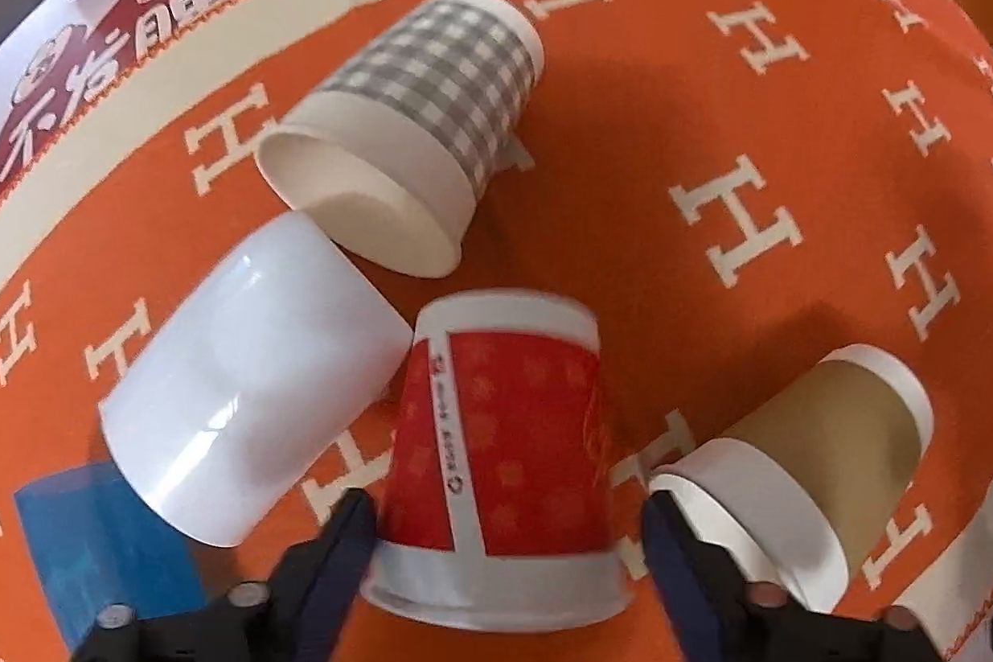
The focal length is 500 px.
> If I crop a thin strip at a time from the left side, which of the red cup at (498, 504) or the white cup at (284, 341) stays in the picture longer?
The red cup.
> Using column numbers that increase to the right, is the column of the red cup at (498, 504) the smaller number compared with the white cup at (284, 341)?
No.
